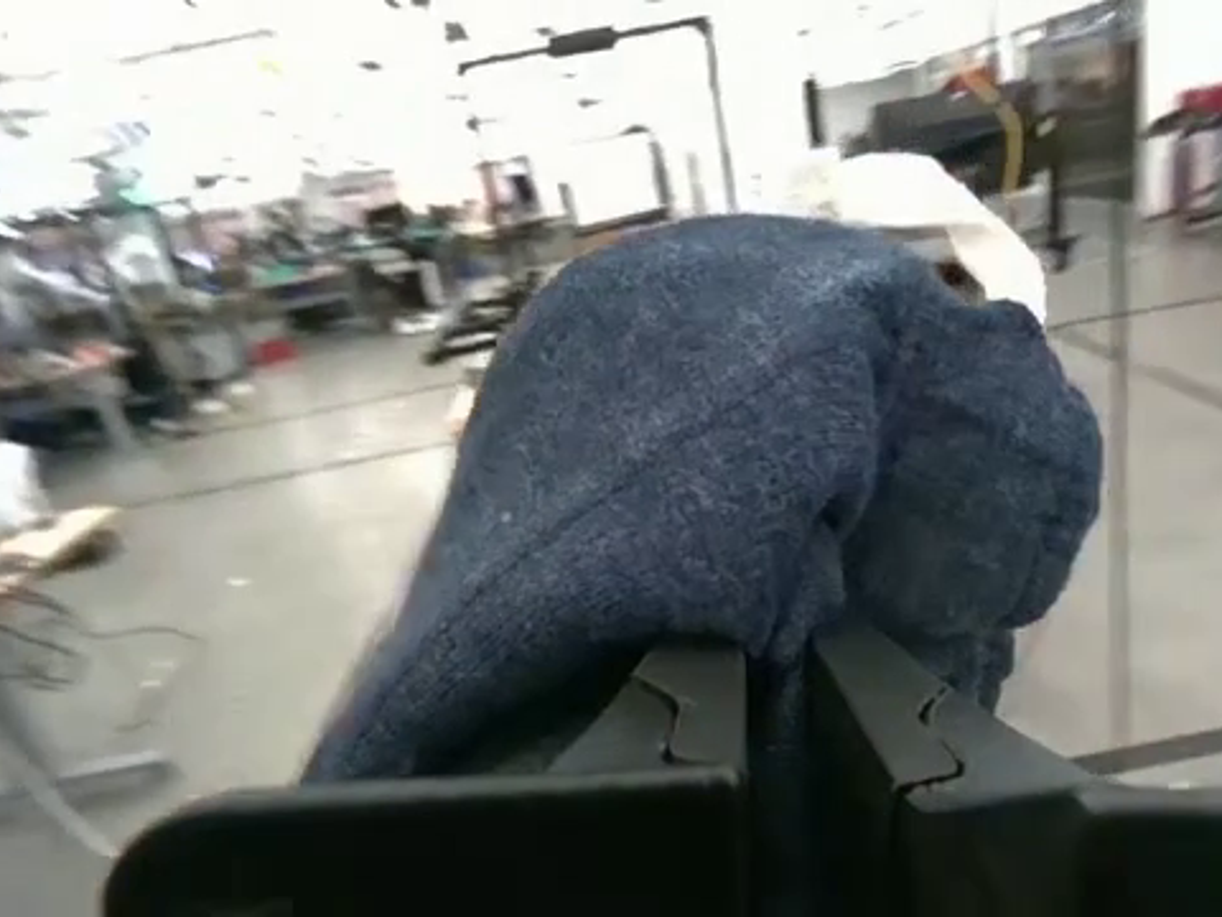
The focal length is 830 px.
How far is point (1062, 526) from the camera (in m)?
0.107
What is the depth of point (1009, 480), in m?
0.103
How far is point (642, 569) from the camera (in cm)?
8.6
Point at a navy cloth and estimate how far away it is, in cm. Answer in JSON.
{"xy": [777, 447], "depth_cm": 9.0}
